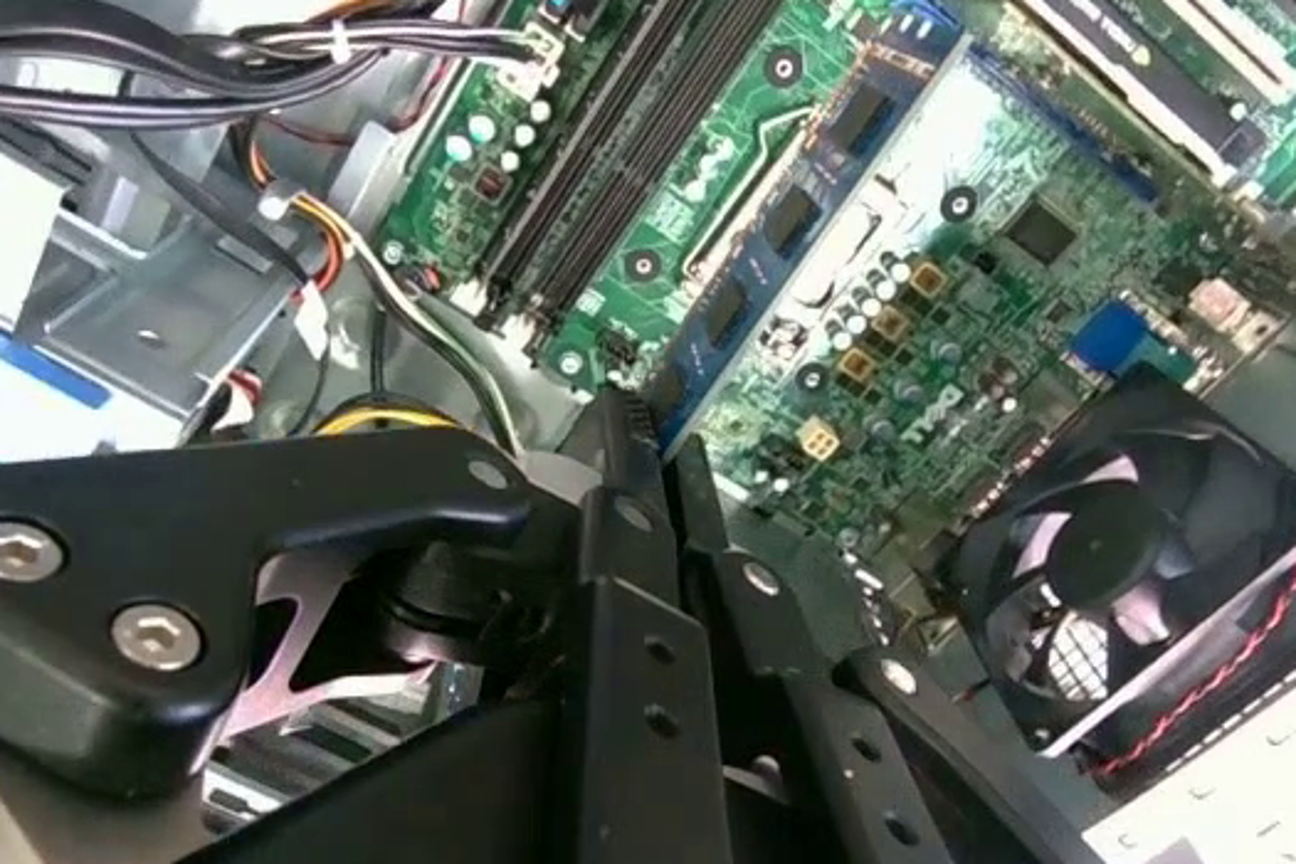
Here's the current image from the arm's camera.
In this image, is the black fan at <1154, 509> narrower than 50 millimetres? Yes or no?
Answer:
No.
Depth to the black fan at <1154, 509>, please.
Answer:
About 10.4 inches.
